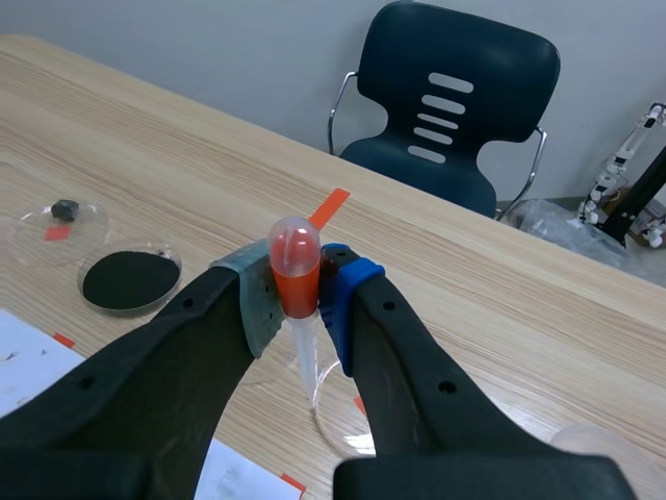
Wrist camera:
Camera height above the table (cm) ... 32.0
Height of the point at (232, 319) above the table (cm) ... 23.7
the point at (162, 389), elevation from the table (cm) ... 24.8
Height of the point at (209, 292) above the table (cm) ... 24.6
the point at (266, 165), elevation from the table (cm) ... 0.0
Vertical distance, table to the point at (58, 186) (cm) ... 0.0
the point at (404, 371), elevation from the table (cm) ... 25.9
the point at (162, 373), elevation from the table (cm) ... 25.0
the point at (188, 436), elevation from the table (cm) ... 23.5
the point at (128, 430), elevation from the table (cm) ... 25.1
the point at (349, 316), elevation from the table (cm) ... 23.9
